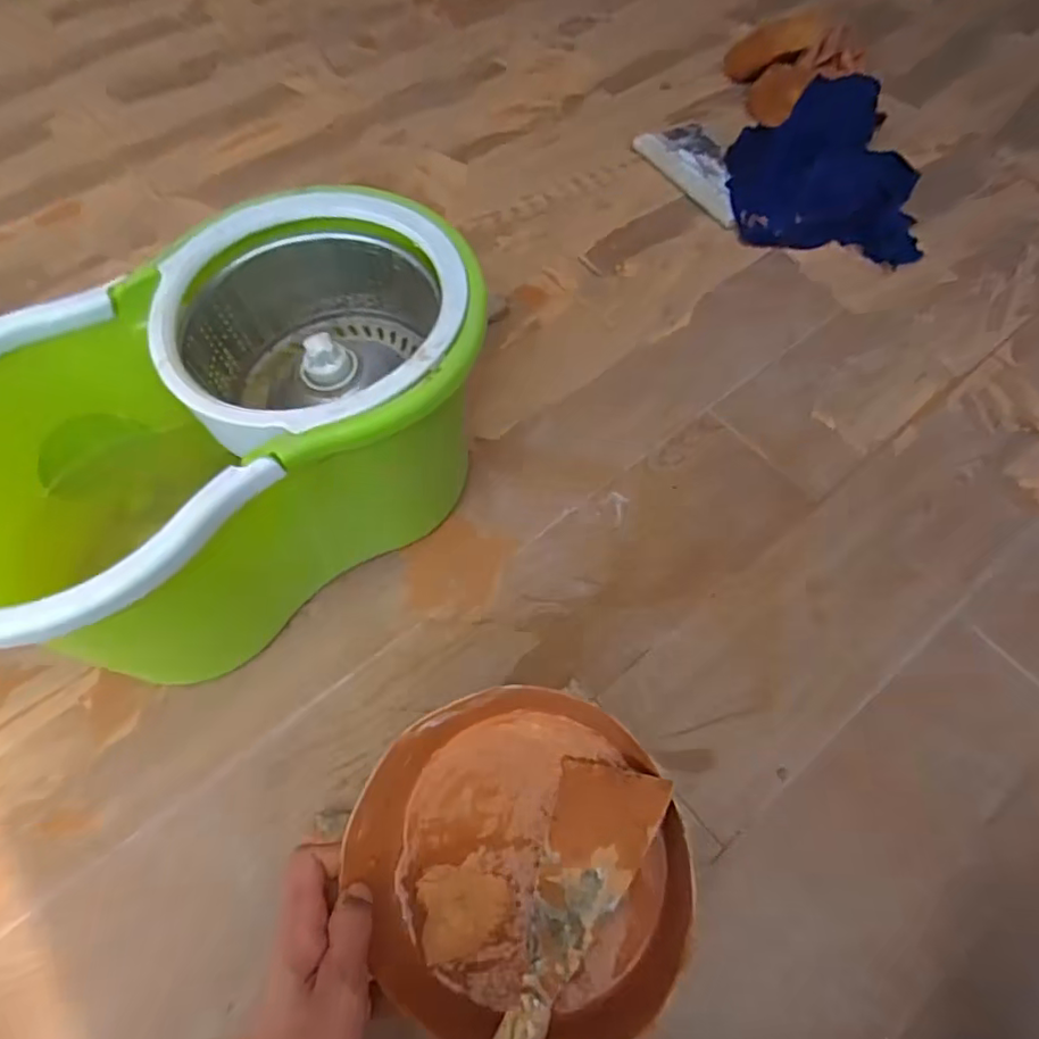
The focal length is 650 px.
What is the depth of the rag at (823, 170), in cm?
84.4
